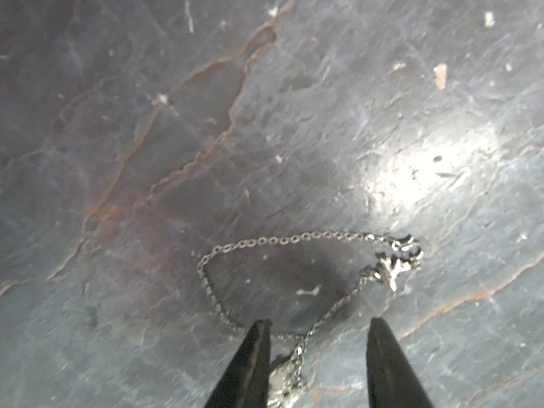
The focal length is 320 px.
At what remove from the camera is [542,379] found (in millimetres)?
116

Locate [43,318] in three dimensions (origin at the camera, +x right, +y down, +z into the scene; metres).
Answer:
(-0.069, 0.032, 0.114)

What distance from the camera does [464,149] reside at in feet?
0.288

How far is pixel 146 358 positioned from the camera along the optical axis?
0.389 feet

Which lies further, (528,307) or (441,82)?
(528,307)

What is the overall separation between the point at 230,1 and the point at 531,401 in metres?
0.172

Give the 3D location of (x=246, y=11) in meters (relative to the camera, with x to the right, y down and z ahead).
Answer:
(-0.006, -0.047, 0.079)

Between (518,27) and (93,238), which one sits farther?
(93,238)

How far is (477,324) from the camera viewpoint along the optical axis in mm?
109

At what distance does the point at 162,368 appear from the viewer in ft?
0.393

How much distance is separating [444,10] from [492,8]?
1.4 centimetres

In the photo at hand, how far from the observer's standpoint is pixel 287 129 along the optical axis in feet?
0.291

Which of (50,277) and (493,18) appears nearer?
(493,18)

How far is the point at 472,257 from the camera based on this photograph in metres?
0.100

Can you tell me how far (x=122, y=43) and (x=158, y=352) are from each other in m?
0.090

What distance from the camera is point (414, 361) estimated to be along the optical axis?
11.5cm

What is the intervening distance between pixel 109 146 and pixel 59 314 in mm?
55

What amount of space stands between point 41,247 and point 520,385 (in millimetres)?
172

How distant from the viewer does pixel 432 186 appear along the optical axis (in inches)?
3.63

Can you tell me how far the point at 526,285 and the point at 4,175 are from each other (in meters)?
0.165

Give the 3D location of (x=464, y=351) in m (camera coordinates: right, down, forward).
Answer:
(0.071, 0.050, 0.113)
